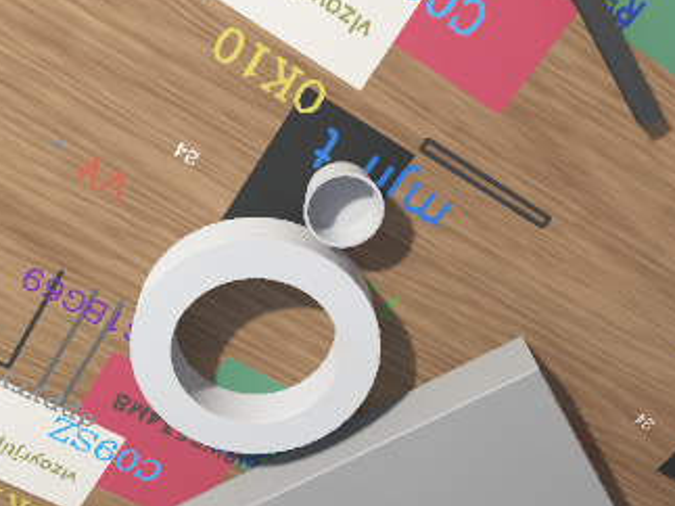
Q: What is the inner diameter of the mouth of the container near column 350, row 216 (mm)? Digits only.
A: 30
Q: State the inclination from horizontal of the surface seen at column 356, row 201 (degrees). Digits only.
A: 1
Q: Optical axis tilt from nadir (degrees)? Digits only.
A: 25
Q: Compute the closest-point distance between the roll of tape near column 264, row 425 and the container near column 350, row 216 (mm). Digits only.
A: 4
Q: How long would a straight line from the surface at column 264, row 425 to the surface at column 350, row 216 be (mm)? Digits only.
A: 106
